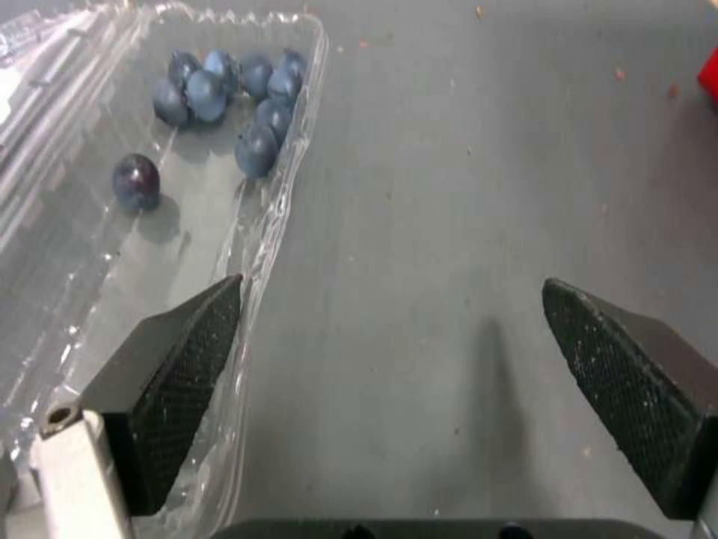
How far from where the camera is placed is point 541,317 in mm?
149

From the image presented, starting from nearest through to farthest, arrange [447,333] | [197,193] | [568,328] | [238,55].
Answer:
[568,328]
[447,333]
[197,193]
[238,55]

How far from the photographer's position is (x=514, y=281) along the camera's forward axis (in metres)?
0.157

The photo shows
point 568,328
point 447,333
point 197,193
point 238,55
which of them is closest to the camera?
point 568,328

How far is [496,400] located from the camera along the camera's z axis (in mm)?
133

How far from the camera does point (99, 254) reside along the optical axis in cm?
16.1

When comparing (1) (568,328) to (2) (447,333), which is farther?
(2) (447,333)

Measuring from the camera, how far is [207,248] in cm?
16.3

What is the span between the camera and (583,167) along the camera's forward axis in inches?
7.50

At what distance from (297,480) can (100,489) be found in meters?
0.069

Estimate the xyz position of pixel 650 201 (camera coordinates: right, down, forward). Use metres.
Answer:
(0.144, -0.027, 0.179)

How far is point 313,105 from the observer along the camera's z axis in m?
0.213

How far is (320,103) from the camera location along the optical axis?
214 mm

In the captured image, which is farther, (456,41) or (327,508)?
(456,41)

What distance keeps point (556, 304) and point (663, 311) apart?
0.236 ft

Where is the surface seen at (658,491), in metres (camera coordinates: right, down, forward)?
(0.064, 0.035, 0.078)

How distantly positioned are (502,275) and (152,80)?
22.1cm

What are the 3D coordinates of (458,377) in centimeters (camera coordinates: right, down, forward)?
(3.7, 2.9, 13.7)

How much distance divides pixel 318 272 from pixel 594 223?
13.2 cm

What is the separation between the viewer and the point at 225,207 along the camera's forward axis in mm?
175

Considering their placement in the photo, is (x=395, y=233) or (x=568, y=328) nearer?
(x=568, y=328)

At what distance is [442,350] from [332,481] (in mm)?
55

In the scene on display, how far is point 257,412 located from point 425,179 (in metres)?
0.115
